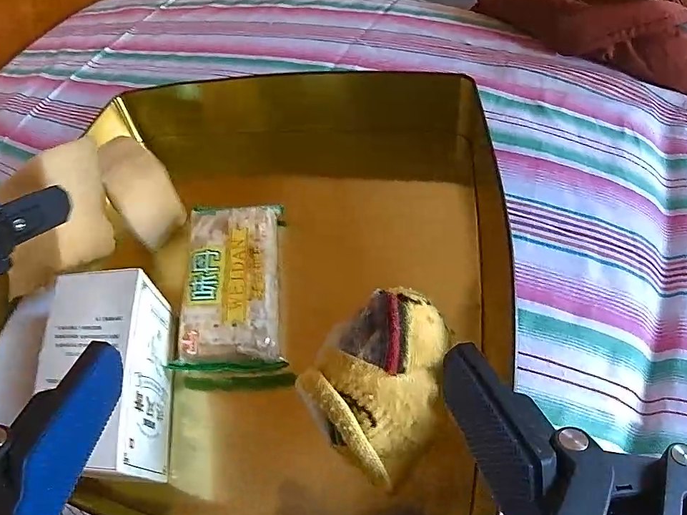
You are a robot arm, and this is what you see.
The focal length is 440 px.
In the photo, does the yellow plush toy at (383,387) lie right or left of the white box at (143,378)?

Right.

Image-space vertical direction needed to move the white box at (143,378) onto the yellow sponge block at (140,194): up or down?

Up.

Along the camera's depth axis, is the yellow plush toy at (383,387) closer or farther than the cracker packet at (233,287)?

Closer.

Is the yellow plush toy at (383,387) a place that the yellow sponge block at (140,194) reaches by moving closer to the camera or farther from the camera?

Closer.

